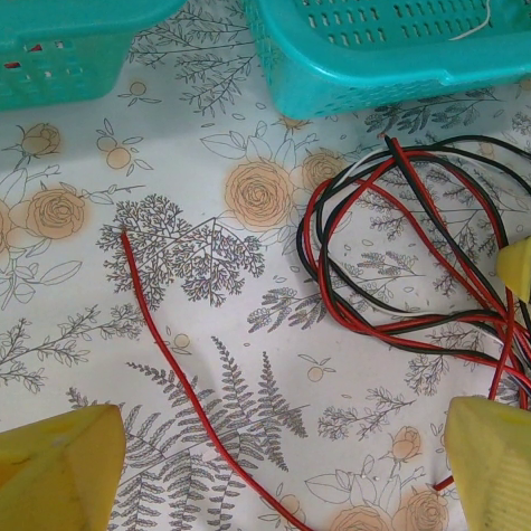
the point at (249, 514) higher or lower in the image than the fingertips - lower
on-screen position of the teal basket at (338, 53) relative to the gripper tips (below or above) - above
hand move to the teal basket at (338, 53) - 1.9 cm to the right, 7.2 cm up, 9.8 cm forward
